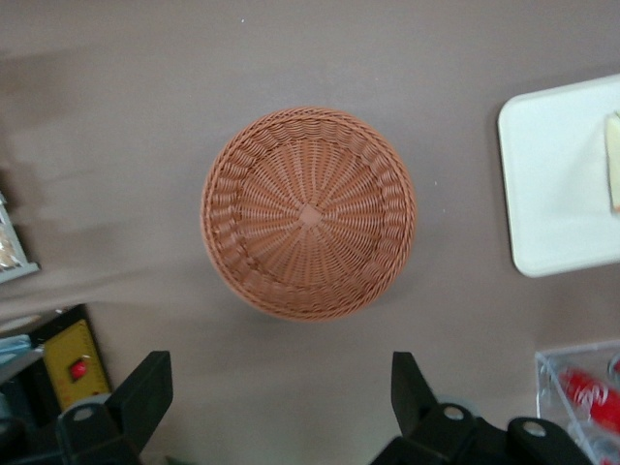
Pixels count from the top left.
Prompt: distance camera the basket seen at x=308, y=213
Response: 0.549 metres

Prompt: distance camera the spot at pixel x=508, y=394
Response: 0.607 metres

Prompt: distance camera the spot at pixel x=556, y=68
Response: 0.524 metres

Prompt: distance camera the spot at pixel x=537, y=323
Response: 0.587 metres

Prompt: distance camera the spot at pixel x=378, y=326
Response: 0.591 metres

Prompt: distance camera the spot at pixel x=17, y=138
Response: 0.550 metres

